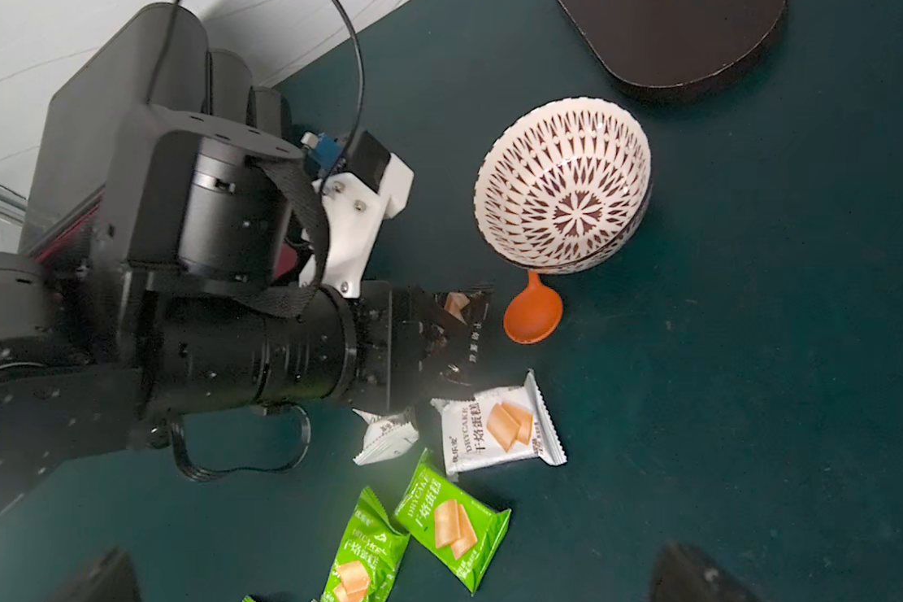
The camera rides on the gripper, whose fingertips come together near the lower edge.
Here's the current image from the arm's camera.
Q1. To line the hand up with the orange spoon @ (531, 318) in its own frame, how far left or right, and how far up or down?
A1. right 10.4 centimetres, down 10.6 centimetres

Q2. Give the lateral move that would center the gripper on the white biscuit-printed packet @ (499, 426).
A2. right 7.8 centimetres

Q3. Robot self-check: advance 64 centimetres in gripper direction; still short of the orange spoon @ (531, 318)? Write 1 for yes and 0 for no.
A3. 0

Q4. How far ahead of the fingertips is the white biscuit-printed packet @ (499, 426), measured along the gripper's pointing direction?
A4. 22.0 centimetres

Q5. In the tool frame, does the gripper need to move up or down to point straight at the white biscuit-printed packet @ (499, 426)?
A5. down

